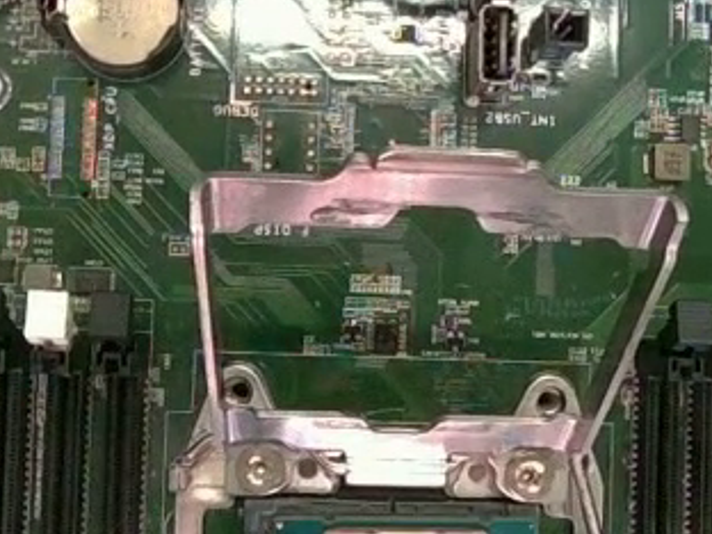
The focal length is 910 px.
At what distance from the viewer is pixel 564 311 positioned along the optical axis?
6.47 inches

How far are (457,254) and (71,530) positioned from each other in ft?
0.27

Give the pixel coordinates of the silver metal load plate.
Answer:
[434, 211]

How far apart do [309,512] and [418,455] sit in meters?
0.02

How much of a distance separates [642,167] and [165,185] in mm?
87

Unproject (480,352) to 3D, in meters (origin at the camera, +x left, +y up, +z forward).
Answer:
(-0.022, -0.015, 0.163)

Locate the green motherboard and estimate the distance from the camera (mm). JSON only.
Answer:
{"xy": [309, 14], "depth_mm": 165}

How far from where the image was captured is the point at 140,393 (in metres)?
0.16

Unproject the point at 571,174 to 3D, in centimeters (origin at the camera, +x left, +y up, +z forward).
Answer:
(-3.9, 1.7, 16.6)

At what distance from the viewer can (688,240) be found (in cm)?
16.6

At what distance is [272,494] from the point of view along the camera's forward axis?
0.15 m

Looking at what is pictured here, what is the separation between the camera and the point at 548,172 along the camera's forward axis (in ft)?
0.54

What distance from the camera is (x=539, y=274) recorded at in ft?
0.54

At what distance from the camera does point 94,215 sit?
16.1cm

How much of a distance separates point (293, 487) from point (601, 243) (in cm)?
7.1

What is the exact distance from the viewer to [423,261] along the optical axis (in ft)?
0.54
